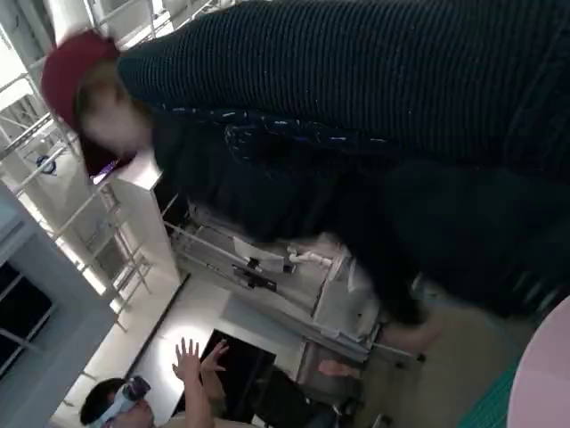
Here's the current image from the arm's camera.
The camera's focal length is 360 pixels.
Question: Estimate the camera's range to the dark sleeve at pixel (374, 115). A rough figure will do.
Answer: Somewhere near 6 cm.

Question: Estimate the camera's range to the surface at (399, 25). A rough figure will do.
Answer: Somewhere near 6 cm.

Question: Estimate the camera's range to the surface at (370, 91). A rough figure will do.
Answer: Somewhere near 6 cm.

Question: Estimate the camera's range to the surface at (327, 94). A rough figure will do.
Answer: Somewhere near 7 cm.

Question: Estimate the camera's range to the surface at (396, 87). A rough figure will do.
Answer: Somewhere near 6 cm.

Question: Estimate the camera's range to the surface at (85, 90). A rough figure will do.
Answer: Somewhere near 62 cm.

